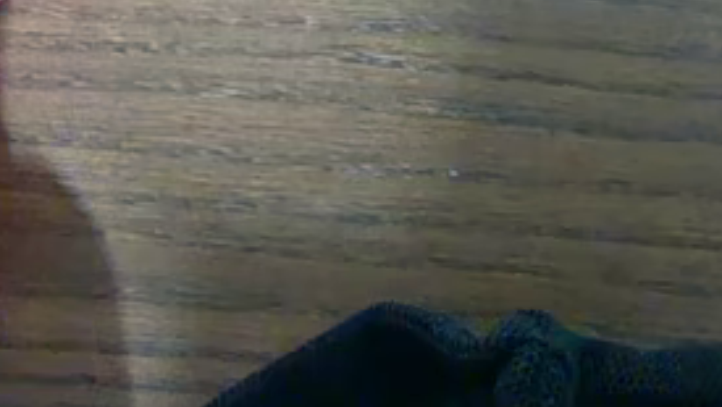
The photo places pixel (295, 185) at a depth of 4.4 inches.
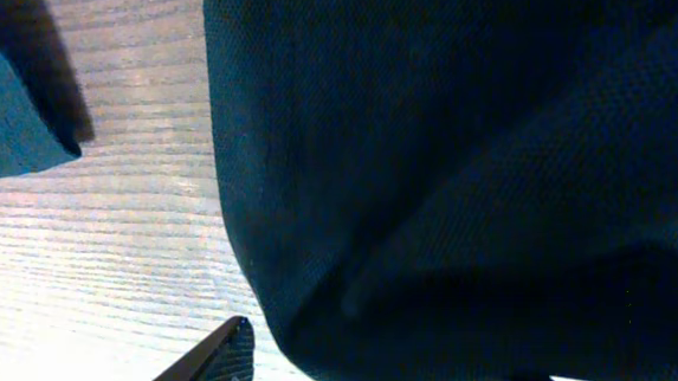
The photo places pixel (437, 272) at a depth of 3.1 inches.
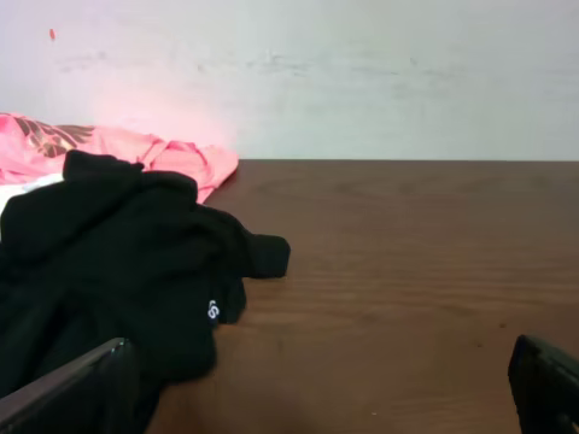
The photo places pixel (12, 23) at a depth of 19.6 inches.
